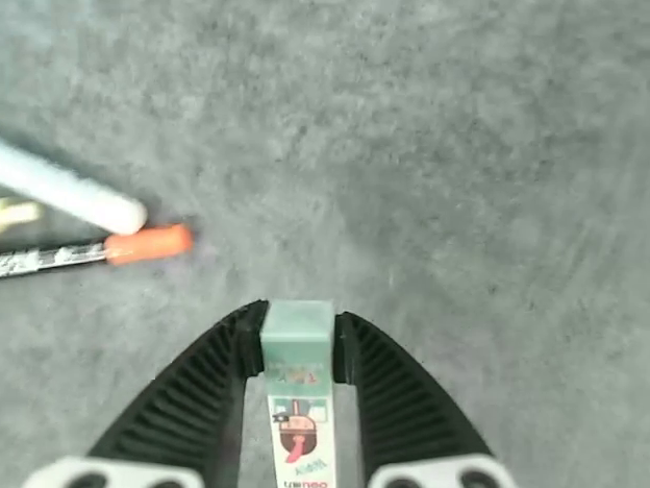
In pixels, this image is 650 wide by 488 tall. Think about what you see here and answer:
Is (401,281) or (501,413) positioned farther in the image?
(501,413)

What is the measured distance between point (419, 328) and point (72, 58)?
0.143 metres

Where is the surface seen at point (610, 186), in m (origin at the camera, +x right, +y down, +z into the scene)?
(0.093, -0.019, 0.152)

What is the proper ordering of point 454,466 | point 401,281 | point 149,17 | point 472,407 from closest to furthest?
point 454,466, point 149,17, point 401,281, point 472,407

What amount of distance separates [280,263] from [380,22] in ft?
0.269

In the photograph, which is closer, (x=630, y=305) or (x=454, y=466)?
(x=454, y=466)

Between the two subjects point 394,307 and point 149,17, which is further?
point 394,307

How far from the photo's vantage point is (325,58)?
139mm

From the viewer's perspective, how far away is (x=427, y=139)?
0.147 meters

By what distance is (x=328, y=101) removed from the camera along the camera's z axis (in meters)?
0.144

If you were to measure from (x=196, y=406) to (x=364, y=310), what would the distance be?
3.50 inches

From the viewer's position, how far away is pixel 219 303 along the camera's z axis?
170 mm

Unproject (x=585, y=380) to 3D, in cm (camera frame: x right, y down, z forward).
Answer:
(10.1, 5.3, 18.1)

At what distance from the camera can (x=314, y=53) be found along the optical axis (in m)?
0.139

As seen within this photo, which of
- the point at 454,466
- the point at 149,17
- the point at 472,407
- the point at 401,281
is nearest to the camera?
the point at 454,466

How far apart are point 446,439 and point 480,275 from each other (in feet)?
0.302

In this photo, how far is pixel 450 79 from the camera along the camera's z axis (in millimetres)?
141

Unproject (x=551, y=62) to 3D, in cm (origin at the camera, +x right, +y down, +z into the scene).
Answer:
(6.7, -5.4, 13.9)

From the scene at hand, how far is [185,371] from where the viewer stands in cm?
10.0

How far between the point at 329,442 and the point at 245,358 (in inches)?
1.32

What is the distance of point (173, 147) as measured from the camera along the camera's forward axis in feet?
0.491

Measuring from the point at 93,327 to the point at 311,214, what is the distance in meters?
0.092

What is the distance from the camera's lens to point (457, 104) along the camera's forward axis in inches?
5.65
